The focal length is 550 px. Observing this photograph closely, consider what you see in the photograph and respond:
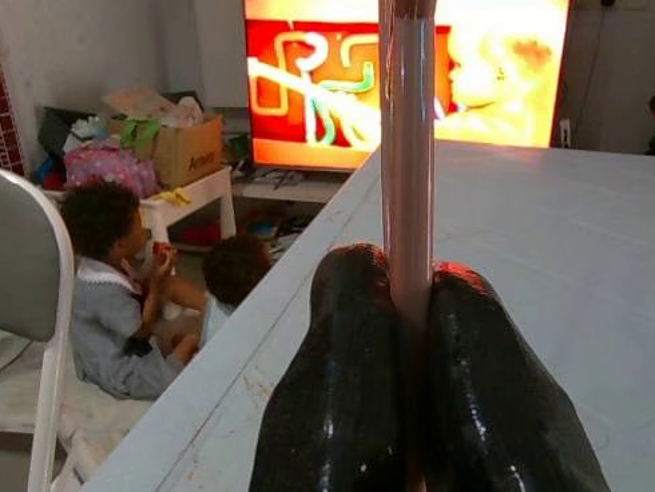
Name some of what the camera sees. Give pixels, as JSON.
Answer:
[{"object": "low white side table", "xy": [195, 198]}]

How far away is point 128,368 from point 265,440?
145.8 cm

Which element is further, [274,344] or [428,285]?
[274,344]

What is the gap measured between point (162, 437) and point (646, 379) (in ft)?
0.768

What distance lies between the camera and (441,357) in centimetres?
6.8

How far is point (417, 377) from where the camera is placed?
7.9cm

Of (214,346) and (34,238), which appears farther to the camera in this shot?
(34,238)

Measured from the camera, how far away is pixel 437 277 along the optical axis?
0.266ft

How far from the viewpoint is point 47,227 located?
61.2 centimetres

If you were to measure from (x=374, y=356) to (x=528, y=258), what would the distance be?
36.9 centimetres

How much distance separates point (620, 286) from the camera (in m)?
0.360

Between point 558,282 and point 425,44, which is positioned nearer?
point 425,44

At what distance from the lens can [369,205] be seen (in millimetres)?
546

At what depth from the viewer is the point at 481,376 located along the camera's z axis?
6.3cm

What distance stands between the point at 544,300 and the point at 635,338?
2.36 inches

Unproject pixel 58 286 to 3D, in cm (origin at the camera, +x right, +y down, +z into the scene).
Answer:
(-28.9, 4.4, 60.5)

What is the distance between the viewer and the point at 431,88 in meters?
0.074

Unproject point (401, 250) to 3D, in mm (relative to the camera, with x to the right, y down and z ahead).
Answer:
(11, 1, 78)
